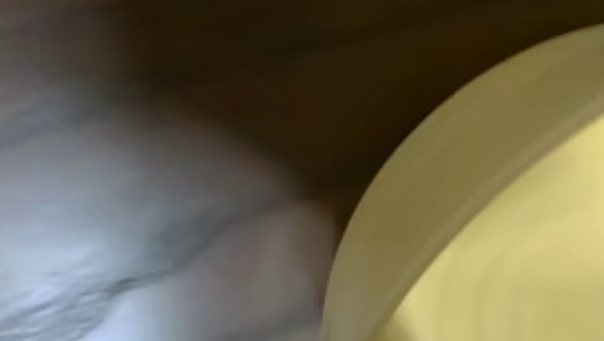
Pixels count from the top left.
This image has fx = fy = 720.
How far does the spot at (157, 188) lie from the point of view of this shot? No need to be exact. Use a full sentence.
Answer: The distance between the lens and the spot at (157, 188) is 12 cm.
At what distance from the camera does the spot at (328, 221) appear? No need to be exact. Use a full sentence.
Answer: The spot at (328, 221) sits 12 cm from the camera.
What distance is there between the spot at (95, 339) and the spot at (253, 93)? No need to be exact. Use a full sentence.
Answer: The distance separating the spot at (95, 339) and the spot at (253, 93) is roughly 5 cm.
